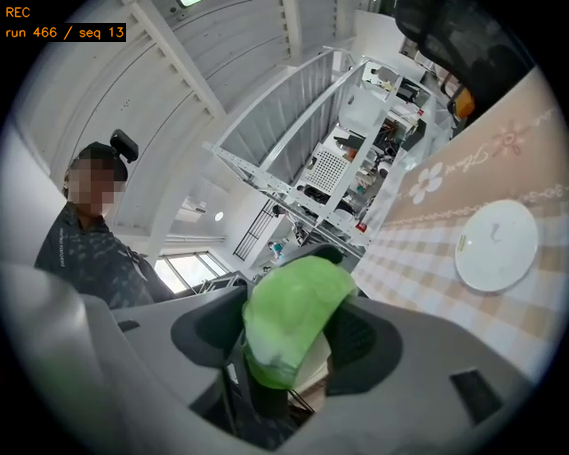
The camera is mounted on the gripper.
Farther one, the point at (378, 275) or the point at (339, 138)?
The point at (339, 138)
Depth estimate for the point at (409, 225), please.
349 millimetres
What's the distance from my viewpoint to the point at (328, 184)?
745 millimetres
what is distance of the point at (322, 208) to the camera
656 millimetres
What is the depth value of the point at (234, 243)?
6973 millimetres
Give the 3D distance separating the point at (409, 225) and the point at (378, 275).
197 millimetres
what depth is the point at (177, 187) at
1481 millimetres
